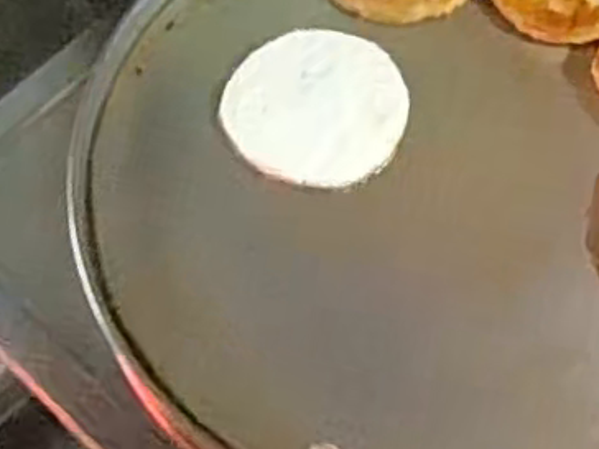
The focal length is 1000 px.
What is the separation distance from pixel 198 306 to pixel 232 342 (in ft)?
0.11

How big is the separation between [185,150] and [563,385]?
0.31 meters

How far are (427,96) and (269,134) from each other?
0.410 feet

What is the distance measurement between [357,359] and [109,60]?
0.965ft

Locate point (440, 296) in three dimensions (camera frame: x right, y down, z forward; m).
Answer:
(0.097, 0.050, 0.684)

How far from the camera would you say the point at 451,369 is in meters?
0.66

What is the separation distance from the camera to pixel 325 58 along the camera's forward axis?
2.493ft

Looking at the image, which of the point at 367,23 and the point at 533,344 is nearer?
the point at 533,344

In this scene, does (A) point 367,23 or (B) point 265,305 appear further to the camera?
(A) point 367,23

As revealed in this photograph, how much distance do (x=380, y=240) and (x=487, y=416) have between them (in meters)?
0.14

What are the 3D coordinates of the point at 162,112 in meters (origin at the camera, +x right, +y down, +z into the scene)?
(-0.101, -0.082, 0.740)

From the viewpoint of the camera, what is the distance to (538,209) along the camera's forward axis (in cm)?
71.3

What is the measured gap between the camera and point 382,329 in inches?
26.53

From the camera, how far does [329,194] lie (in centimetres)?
71.5

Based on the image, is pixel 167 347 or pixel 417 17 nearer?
pixel 167 347

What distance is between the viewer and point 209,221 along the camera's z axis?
0.68 metres

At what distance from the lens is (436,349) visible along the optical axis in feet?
2.19

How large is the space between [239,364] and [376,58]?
261mm

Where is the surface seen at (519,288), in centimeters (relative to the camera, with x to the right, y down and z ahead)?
(15.2, 4.5, 68.6)

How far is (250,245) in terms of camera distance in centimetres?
68.0

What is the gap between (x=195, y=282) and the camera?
2.174ft
